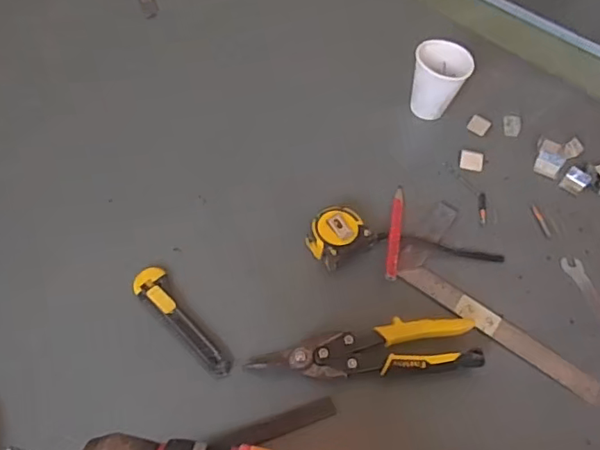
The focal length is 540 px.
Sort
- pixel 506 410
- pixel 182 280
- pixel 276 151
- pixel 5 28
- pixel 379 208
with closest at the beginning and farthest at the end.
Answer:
pixel 506 410 → pixel 182 280 → pixel 379 208 → pixel 276 151 → pixel 5 28

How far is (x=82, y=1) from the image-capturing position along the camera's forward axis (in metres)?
1.01

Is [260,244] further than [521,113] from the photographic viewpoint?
No

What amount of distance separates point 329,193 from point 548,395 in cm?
33.1

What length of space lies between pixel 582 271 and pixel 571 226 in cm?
6.6

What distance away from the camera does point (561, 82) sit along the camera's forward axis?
31.45 inches

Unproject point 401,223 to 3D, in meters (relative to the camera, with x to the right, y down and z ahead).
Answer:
(0.125, -0.002, 0.661)

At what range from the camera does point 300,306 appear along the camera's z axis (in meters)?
0.58

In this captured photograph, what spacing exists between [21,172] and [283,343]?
61.4cm

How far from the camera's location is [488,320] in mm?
601

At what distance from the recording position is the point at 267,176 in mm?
690

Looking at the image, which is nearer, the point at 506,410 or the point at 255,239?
the point at 506,410

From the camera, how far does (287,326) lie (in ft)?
1.87

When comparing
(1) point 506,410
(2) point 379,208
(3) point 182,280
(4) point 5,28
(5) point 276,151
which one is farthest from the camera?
(4) point 5,28

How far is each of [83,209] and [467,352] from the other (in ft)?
1.51

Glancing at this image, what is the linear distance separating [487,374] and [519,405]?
4.2 centimetres

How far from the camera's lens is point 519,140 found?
2.488 ft

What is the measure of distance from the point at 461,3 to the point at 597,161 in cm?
40.7

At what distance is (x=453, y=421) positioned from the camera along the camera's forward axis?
20.99 inches

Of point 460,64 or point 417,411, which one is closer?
point 417,411

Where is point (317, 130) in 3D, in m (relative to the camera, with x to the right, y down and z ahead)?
(0.025, -0.139, 0.790)

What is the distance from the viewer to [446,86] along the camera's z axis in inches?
28.80

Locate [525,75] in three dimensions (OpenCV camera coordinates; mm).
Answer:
(341, -226, 810)
